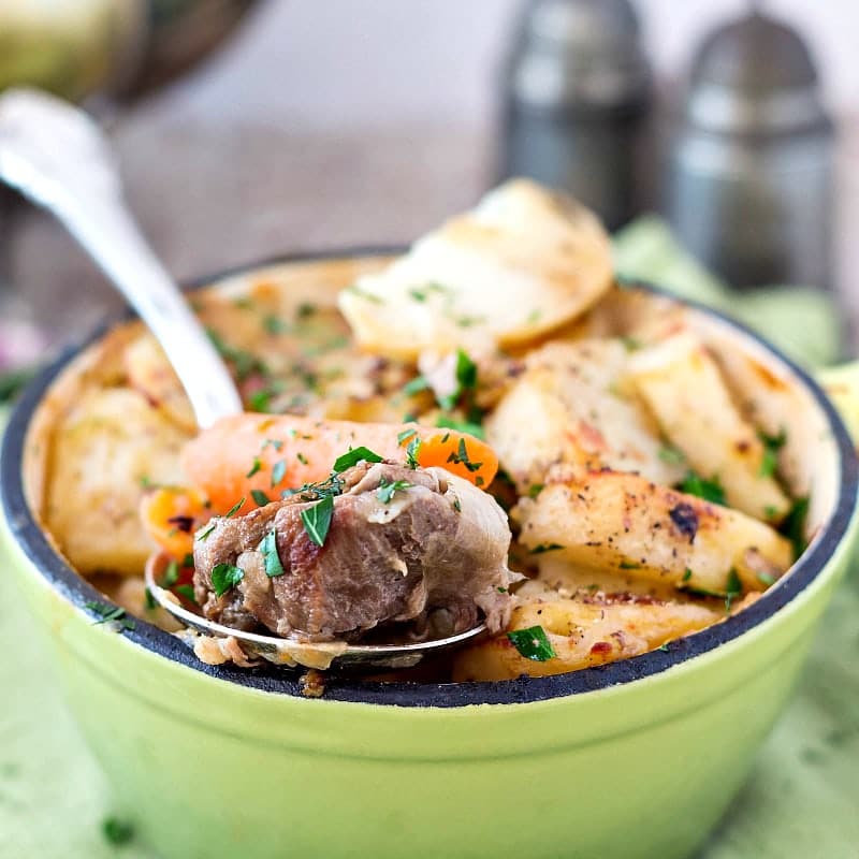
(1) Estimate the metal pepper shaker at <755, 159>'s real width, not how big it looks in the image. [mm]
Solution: 46
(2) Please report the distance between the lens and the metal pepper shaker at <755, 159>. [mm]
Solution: 548
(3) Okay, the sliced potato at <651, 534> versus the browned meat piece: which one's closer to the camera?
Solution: browned meat piece
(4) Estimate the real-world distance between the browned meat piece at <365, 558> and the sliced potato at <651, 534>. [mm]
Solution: 55
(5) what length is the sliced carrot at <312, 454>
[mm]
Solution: 45
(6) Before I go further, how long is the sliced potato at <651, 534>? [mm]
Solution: 41
